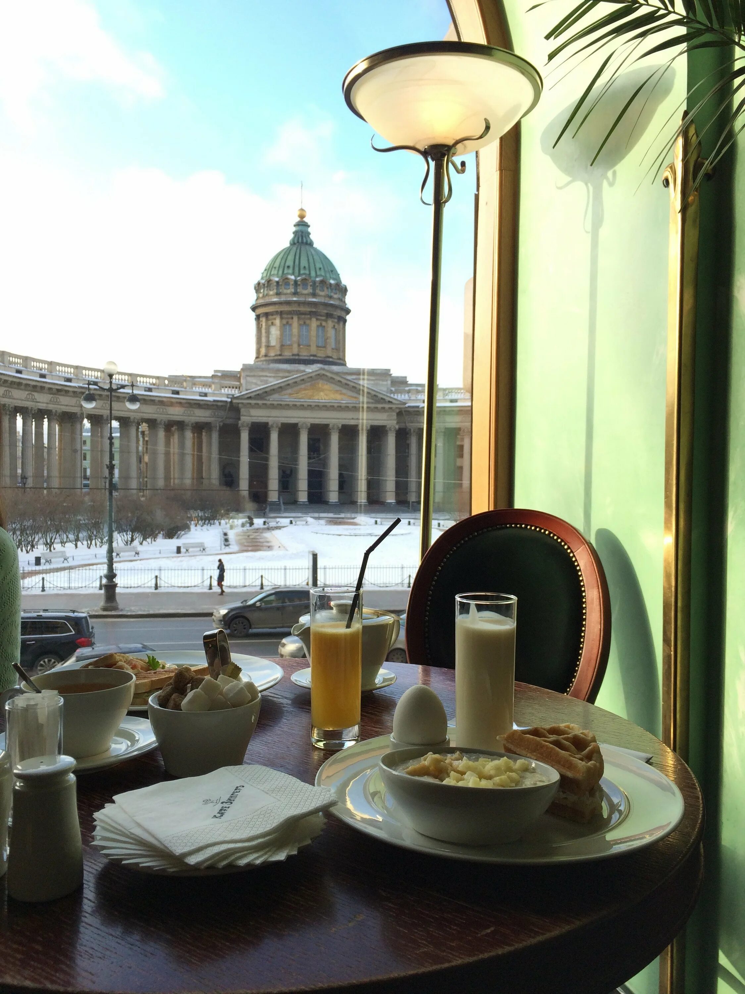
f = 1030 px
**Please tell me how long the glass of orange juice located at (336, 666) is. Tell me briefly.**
I'd put the glass of orange juice located at (336, 666) at 15.3 centimetres.

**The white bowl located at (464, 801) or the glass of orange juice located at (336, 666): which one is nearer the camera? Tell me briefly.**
The white bowl is nearer the lens.

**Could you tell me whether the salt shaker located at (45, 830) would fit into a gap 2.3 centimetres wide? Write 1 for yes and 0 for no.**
0

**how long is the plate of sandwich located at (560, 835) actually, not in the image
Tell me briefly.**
I'd guess 27.9 centimetres.

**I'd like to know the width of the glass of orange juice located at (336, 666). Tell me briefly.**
About 4.7 centimetres.

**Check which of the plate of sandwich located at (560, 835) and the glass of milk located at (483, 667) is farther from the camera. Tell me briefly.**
Farther: the glass of milk

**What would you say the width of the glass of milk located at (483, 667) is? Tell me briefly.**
Around 5.4 centimetres across.

